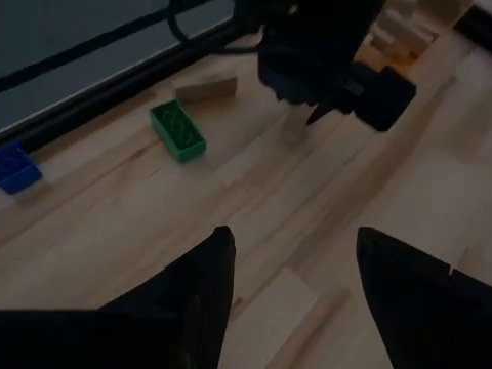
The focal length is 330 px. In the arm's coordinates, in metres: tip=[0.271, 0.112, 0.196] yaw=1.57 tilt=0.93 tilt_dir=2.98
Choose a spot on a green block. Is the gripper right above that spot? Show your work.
Green block: pixel (175, 127)
Where the gripper would land: (231, 337)
Error right in the image ≈ -0.073 m
Error up in the image ≈ 0.194 m
Image right, in the arm's axes = (cos(yaw), sin(yaw)) = (cos(1.57), sin(1.57)) = (0.001, 1.000)
Image up, in the arm's axes = (-sin(yaw), cos(yaw)) = (-1.000, 0.001)
Move = error right * image right + error up * image up = -0.073 * (0.001, 1.000) + 0.194 * (-1.000, 0.001) = (-0.194, -0.073) m
Target = tip + move = (0.271, 0.112) + (-0.194, -0.073) = (0.077, 0.039) m
Length of the move = sqrt((-0.194)^2 + (-0.073)^2) = 0.207 m
Lined up (within 0.02 m)? 0.207 >= 0.02, so no
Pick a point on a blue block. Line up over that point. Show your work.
Blue block: pixel (6, 164)
Where the gripper would land: (231, 337)
Error right in the image ≈ -0.207 m
Error up in the image ≈ 0.128 m
Image right, in the arm's axes = (cos(yaw), sin(yaw)) = (cos(1.57), sin(1.57)) = (0.001, 1.000)
Image up, in the arm's axes = (-sin(yaw), cos(yaw)) = (-1.000, 0.001)
Move = error right * image right + error up * image up = -0.207 * (0.001, 1.000) + 0.128 * (-1.000, 0.001) = (-0.128, -0.207) m
Target = tip + move = (0.271, 0.112) + (-0.128, -0.207) = (0.143, -0.095) m
Length of the move = sqrt((-0.128)^2 + (-0.207)^2) = 0.243 m
Lined up to begin with (within 0.02 m)? 0.243 >= 0.02, so no
